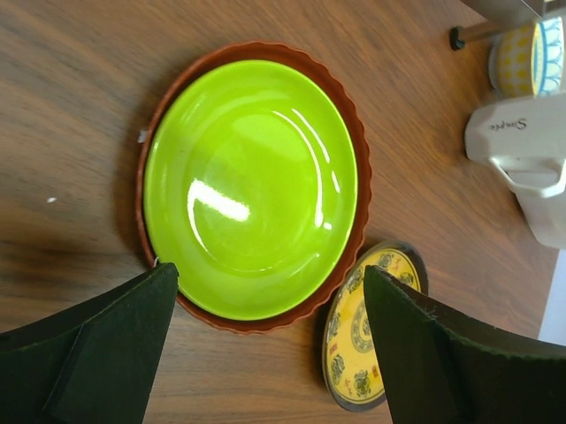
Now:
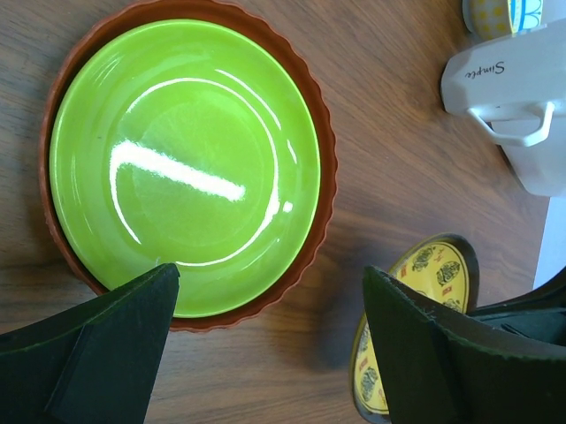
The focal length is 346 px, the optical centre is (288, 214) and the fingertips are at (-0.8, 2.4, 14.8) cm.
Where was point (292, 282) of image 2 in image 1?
[322, 299]
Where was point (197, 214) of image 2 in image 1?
[248, 226]
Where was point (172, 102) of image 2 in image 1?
[242, 127]
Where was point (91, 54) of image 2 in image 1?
[188, 83]
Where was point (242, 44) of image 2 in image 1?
[305, 84]
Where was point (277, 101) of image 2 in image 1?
[327, 134]
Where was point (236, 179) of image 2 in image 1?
[284, 198]
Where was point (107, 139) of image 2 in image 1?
[189, 153]
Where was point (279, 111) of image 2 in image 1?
[328, 143]
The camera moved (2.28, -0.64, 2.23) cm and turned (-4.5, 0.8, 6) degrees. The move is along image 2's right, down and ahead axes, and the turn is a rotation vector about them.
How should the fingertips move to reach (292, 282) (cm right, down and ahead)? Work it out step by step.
Same point in image 1: (322, 299)
Lens distortion: small
With the camera's turn undone = (322, 299) rotated by (4.5, -0.8, -6) degrees = (324, 267)
Disparity in x = 324 - 292 = 32 px
Pixels from centre = 324 - 288 = 36 px
Depth = (focal length * move right - pixels from centre * move ahead) / disparity = (346 * 2.28 - 36 * 2.23) / 32 = (788.88 - 80.28) / 32 = 708.6 / 32 = 22.1 cm
Right of the camera = (x - centre x) * depth / focal length = (292 - 288) * 22.1 / 346 = 0.3 cm
Down from the camera = (y - centre y) * depth / focal length = (282 - 214) * 22.1 / 346 = 4.3 cm
Offset = (right, down, depth) - fingertips = (0.3, 4.3, 22.1) - (-0.8, 2.4, 14.8) = (1.1, 1.9, 7.3) cm
Between the fingers? no
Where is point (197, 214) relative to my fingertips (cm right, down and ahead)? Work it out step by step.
Same point in image 1: (248, 226)
Lens distortion: small
With the camera's turn undone = (248, 226) rotated by (4.5, -0.8, -6) degrees = (243, 203)
Disparity in x = 243 - 197 = 46 px
Pixels from centre = 243 - 288 = -45 px
Depth = (focal length * move right - pixels from centre * move ahead) / disparity = (346 * 2.28 - (-45) * 2.23) / 46 = (788.88 - (-100.35)) / 46 = 889.23 / 46 = 19.3 cm
Right of the camera = (x - centre x) * depth / focal length = (197 - 288) * 19.3 / 346 = -5.1 cm
Down from the camera = (y - centre y) * depth / focal length = (214 - 214) * 19.3 / 346 = 0.0 cm
Offset = (right, down, depth) - fingertips = (-5.1, 0.0, 19.3) - (-0.8, 2.4, 14.8) = (-4.3, -2.4, 4.5) cm
Between the fingers? no
